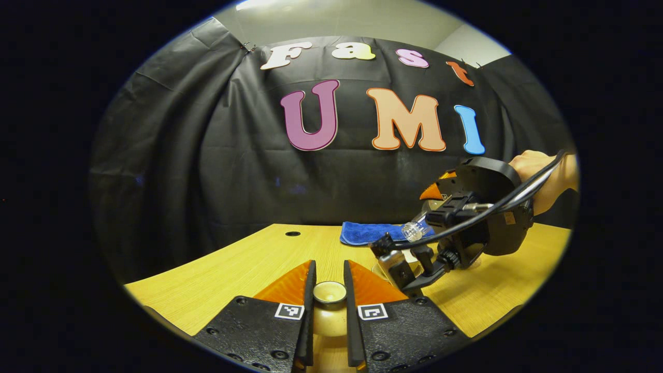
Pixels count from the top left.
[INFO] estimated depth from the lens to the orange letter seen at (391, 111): 570 mm
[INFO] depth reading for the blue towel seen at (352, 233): 458 mm
